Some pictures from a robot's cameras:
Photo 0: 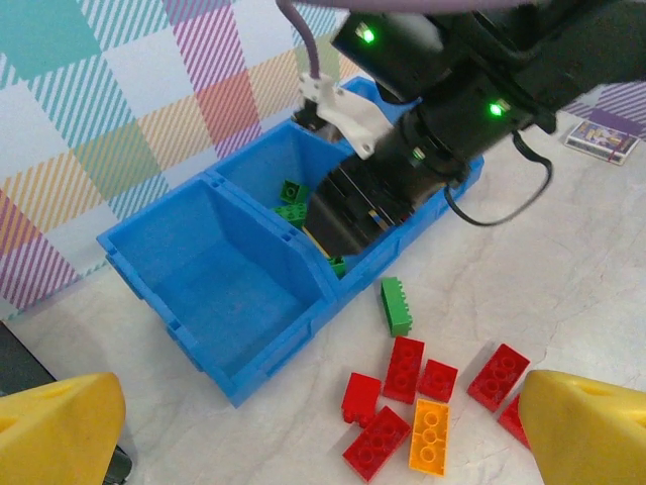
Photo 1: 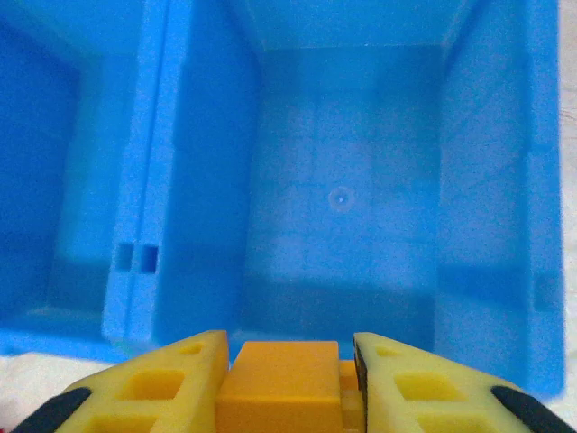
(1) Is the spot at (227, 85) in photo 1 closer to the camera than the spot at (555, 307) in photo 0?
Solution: Yep
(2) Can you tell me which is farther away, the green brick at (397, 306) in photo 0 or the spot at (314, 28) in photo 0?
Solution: spot at (314, 28) in photo 0
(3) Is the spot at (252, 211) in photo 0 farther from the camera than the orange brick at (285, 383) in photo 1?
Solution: Yep
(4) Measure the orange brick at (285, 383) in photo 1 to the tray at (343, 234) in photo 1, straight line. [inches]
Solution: 6.6
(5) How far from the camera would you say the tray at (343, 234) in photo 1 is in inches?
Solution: 9.3
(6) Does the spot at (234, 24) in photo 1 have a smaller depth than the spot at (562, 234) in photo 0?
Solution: Yep
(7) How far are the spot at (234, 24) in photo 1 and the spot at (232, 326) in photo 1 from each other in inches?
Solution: 7.1
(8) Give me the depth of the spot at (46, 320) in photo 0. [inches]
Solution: 20.7
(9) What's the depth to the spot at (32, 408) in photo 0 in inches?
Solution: 2.8
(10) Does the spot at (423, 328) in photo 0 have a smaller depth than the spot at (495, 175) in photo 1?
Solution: Nope
